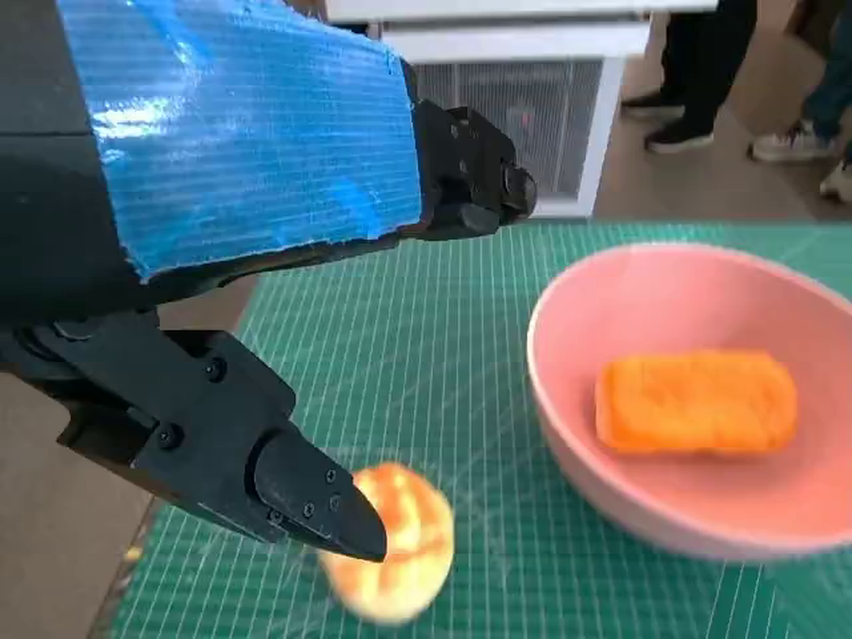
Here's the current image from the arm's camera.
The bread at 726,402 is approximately 5.8 cm in width.
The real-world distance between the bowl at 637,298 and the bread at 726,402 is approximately 8.3 cm.
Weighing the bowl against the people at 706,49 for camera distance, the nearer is the bowl.
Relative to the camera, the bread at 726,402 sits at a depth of 29.2 cm.
